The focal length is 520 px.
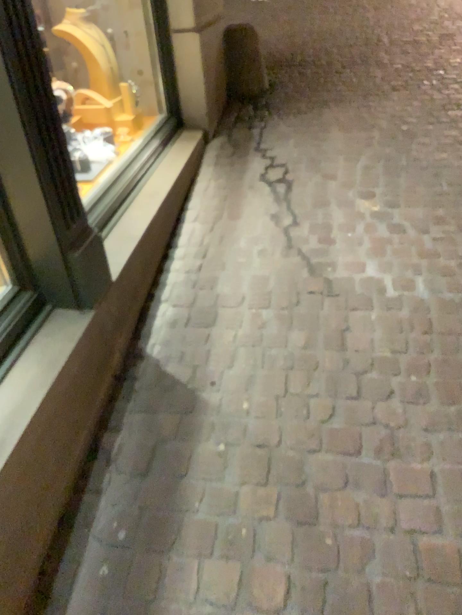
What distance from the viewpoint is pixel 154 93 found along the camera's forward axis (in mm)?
3016

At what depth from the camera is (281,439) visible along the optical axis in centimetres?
147

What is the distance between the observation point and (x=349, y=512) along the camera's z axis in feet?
4.22

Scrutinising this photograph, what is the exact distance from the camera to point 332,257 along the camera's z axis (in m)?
2.16

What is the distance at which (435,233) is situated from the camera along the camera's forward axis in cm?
223

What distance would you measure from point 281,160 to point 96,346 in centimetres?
177

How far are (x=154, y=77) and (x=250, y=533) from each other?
101 inches

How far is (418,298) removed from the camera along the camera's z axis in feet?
6.24

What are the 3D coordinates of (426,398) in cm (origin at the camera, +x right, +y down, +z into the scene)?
(58, 29, 154)

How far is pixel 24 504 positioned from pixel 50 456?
0.13 meters

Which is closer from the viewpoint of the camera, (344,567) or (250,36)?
(344,567)

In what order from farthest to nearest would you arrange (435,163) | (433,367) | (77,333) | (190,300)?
(435,163), (190,300), (433,367), (77,333)

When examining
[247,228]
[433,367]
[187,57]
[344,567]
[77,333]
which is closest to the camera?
[344,567]

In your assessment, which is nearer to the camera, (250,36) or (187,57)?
(187,57)

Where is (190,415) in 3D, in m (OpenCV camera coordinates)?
(-0.12, 0.35, 1.57)

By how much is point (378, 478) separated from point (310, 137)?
91.3 inches

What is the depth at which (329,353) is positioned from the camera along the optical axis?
171 centimetres

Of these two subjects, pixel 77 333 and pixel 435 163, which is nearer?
pixel 77 333

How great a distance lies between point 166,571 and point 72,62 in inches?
112

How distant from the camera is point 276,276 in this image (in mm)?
2080

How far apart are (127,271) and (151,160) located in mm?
1026

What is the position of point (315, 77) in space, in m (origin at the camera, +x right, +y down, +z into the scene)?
(0.66, -1.74, 4.03)

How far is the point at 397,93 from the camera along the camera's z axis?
365 centimetres
